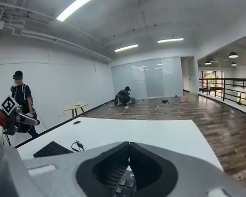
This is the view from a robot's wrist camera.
> What's the depth of the spot at pixel [190, 45] in this frame? (in feet) Just the number.
11.1
> From the camera's viewpoint, is the spot at pixel [119, 78] closer in than the spot at pixel [125, 116]? Write 1 for yes and 0 for no.
0
> Which is the closer of the two, the spot at pixel [140, 116] or the spot at pixel [66, 139]?
spot at pixel [66, 139]
